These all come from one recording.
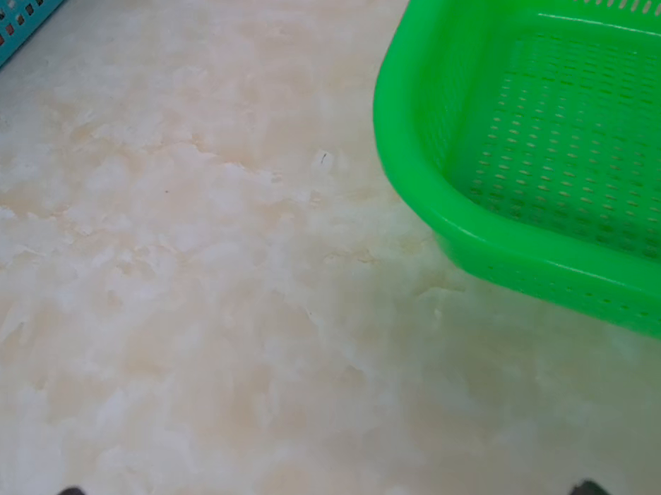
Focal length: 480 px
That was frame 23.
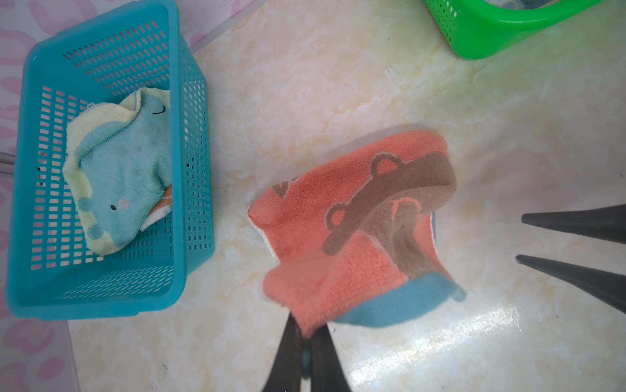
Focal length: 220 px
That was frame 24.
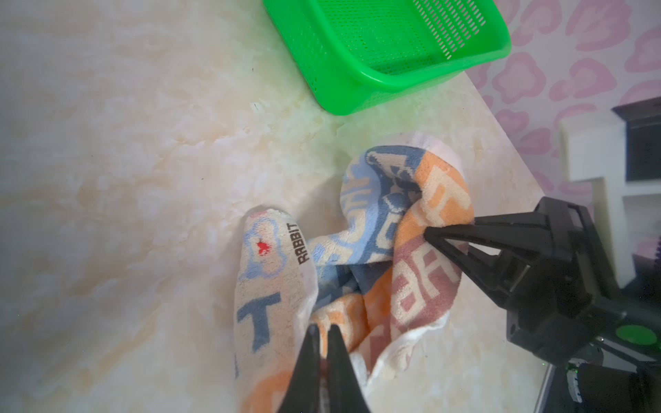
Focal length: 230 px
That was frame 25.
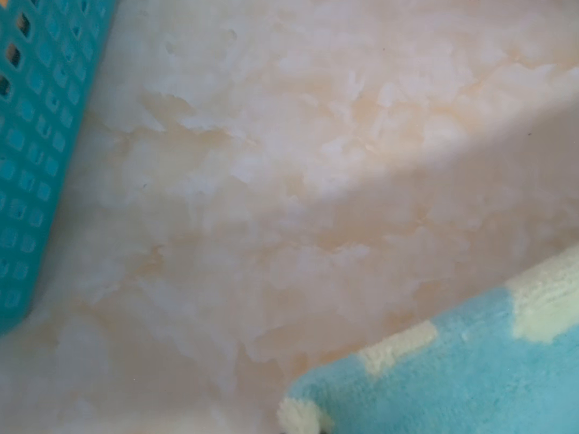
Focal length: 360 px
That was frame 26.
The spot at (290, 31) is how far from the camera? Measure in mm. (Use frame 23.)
348

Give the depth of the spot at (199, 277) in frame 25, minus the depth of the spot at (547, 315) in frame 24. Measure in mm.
-39

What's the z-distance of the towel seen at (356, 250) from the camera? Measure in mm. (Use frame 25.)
209

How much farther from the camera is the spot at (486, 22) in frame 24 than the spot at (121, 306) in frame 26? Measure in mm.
30

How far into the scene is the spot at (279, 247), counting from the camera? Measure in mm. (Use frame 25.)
200

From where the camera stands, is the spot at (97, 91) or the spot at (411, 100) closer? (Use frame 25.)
spot at (97, 91)

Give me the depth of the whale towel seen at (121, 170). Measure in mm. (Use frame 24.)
317

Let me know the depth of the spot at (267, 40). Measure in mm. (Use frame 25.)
296

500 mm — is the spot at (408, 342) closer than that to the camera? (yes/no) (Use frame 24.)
yes

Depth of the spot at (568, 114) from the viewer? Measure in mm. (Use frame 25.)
449

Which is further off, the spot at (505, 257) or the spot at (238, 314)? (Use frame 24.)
spot at (238, 314)

